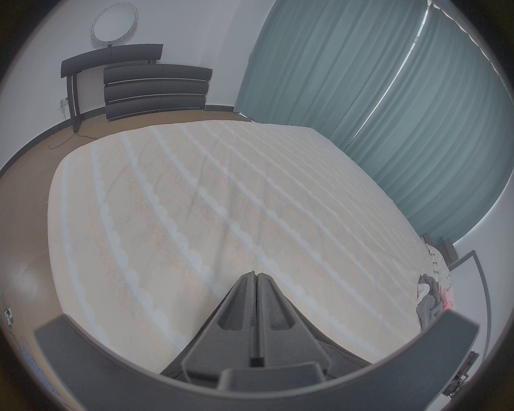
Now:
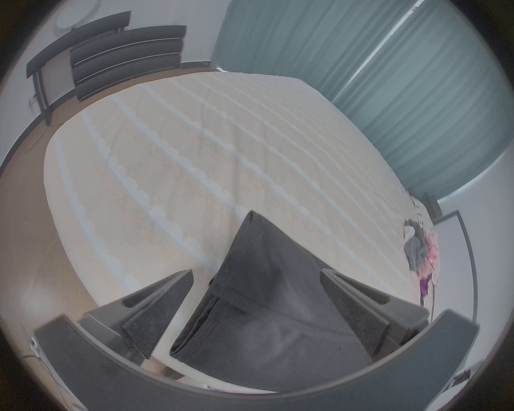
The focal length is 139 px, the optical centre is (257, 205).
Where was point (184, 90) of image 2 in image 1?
[192, 139]
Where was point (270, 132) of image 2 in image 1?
[272, 192]
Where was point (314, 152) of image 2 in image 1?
[320, 213]
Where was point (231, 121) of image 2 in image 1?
[231, 179]
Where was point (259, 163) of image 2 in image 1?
[251, 232]
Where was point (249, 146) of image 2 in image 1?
[244, 210]
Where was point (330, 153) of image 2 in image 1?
[338, 213]
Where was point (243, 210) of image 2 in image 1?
[222, 289]
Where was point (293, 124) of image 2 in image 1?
[300, 180]
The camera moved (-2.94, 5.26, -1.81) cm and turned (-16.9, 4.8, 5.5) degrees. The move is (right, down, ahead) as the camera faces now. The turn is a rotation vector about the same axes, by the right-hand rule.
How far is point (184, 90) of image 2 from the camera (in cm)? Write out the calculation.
In image 1: (192, 139)
Lens distortion: too large to triangulate
Depth by eye ≈ 25.8 cm
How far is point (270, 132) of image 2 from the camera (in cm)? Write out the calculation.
In image 1: (272, 192)
Lens distortion: too large to triangulate
Depth by eye ≈ 29.9 cm
